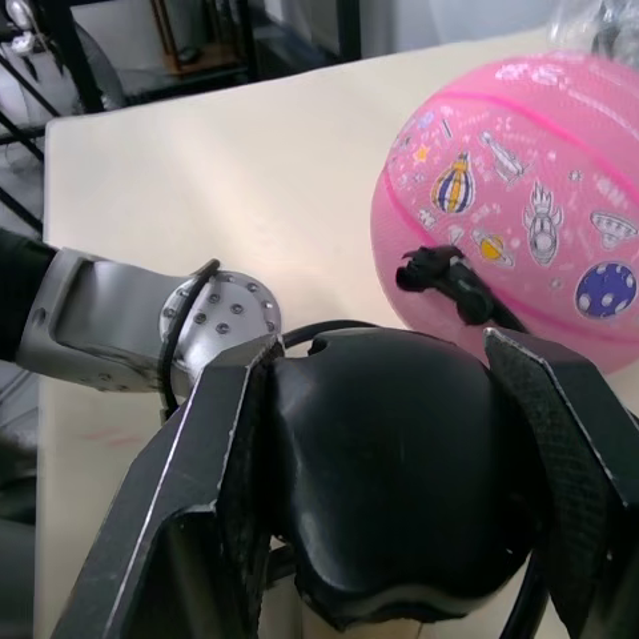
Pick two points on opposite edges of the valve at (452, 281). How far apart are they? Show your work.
True size: about 4.9 cm
Edge pixels: (404, 255), (512, 313)
Size in the image = sqrt((512 - 404)^2 + (313 - 255)^2) = 123 px
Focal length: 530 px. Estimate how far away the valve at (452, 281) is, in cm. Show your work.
Distance from the camera = focal length * true size / size in the image = 530 * 4.9 / 123 = 21.1 cm
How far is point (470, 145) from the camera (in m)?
0.223
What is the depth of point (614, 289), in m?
0.213
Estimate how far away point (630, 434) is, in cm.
6.2
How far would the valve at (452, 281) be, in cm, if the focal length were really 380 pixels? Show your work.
Distance from the camera = focal length * true size / size in the image = 380 * 4.9 / 123 = 15.1 cm
